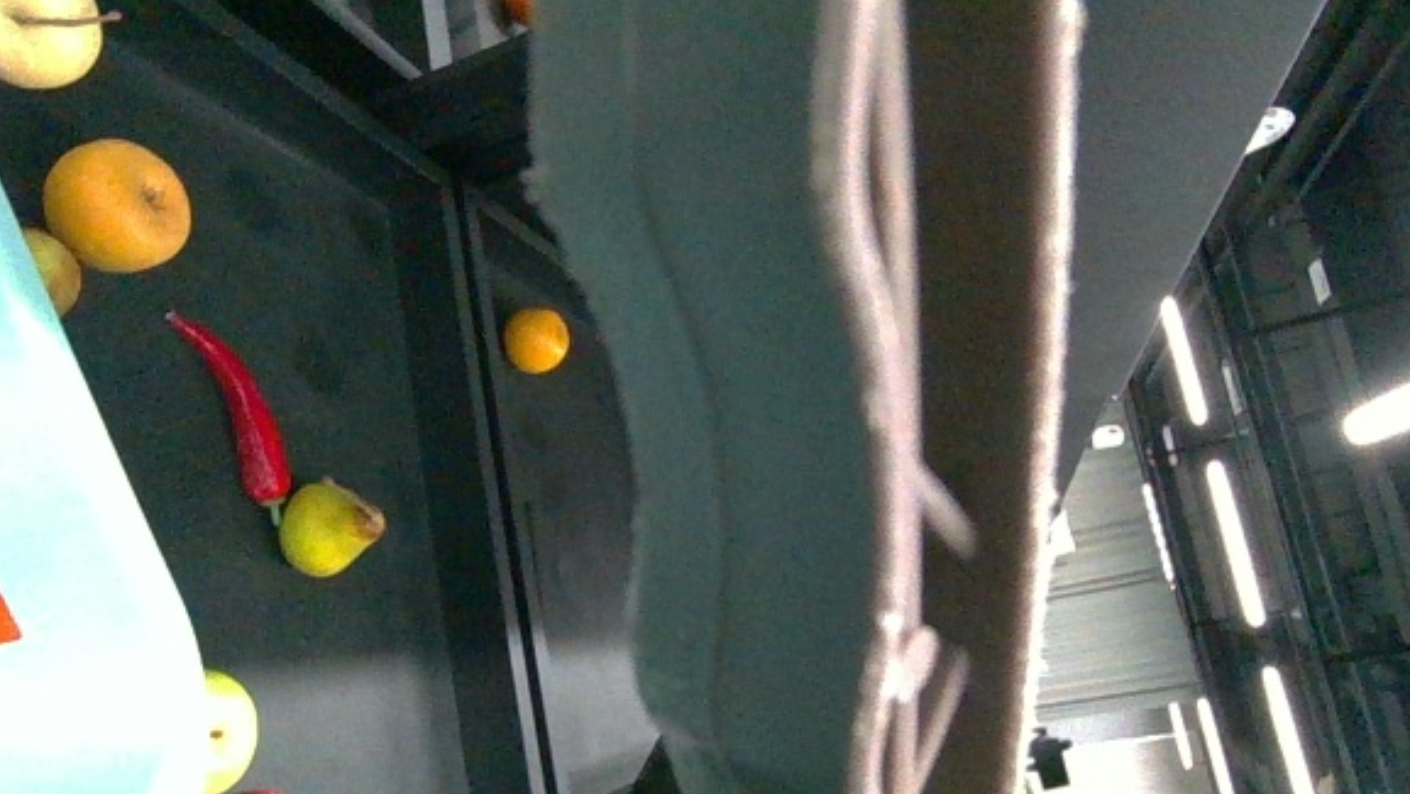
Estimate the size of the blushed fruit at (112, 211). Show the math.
Physical span ~ 8.0 cm
Edge pixels: (73, 251), (163, 161)
Apparent span = sqrt((163 - 73)**2 + (251 - 161)**2) = 127 px
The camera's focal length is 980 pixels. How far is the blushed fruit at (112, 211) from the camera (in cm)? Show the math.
Distance = focal length * physical span / apparent span = 980 * 8.0 / 127 = 61.7 cm
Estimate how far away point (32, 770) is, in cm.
23.8
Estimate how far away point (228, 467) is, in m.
0.693
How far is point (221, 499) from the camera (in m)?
0.682
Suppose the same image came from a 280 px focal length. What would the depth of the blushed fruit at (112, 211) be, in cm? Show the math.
Distance = focal length * physical span / apparent span = 280 * 8.0 / 127 = 17.6 cm
